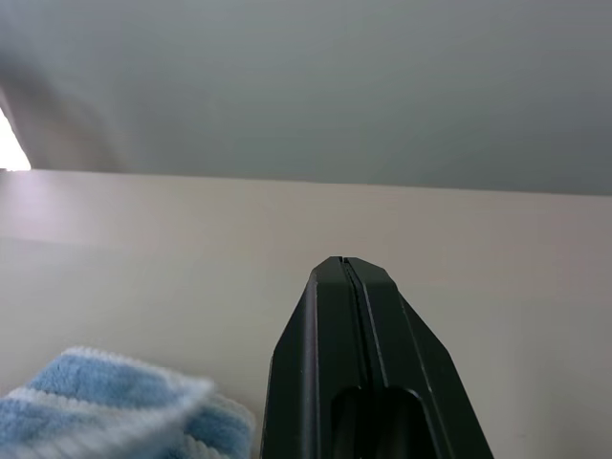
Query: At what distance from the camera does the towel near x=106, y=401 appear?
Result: Roughly 19.4 cm.
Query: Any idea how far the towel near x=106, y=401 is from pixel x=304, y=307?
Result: Roughly 17.5 cm.
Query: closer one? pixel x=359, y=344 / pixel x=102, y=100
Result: Pixel x=359, y=344.
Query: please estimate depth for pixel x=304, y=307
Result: Roughly 7.3 cm.
